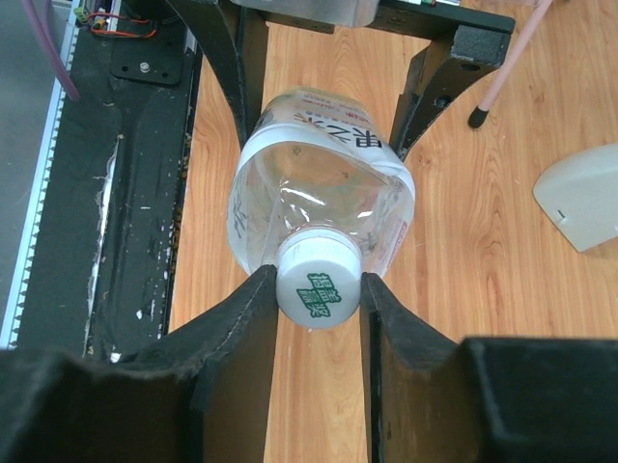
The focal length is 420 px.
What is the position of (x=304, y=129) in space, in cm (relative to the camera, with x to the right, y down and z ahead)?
(-0.2, -4.4, 18.0)

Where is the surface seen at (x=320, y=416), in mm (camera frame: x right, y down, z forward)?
(12, 183, 409)

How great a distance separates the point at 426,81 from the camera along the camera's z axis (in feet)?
0.58

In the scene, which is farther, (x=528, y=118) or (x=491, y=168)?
(x=528, y=118)

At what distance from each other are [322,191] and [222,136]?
315mm

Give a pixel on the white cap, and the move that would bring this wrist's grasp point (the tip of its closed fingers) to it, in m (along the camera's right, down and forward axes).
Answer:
[319, 289], offset (0.000, 0.003, -0.009)

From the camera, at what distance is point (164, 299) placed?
407 mm

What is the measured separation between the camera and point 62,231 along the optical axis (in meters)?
0.40

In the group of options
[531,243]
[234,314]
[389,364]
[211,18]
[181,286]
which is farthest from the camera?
[531,243]

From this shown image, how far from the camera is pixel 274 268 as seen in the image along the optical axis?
14.6 cm

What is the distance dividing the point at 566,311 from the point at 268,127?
48.5cm

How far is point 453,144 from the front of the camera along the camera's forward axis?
20.54 inches

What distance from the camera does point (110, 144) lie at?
0.43 meters

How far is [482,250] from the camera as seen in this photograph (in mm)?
492

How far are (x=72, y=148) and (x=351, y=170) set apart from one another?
0.36 m

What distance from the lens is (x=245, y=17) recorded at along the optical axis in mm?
186

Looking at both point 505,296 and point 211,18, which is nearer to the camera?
point 211,18

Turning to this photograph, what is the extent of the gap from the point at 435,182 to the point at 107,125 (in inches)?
14.60
